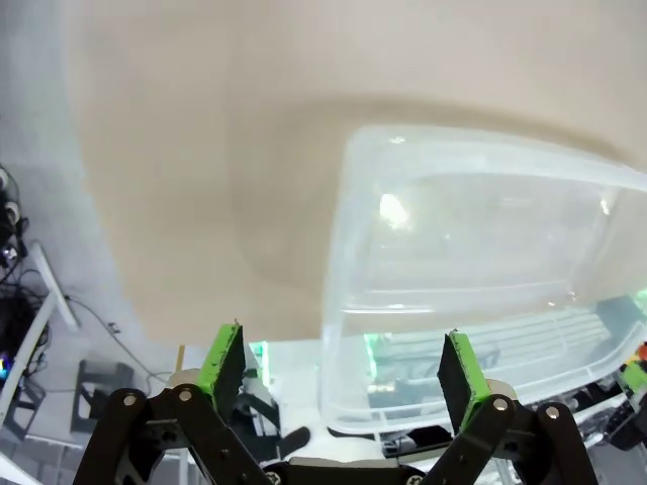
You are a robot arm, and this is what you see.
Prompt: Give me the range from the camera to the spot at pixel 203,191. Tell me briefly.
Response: 0.234 m or so.

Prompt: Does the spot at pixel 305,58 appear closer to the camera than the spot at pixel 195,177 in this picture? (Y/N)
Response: Y.

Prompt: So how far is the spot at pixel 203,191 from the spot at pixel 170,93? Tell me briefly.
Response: Around 0.070 m, point to point.

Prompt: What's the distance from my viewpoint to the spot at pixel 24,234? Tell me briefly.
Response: It's 1.159 m away.

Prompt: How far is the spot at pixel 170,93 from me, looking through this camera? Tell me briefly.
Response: 0.193 m or so.

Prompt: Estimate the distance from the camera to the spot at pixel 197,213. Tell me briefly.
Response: I'd say 0.244 m.

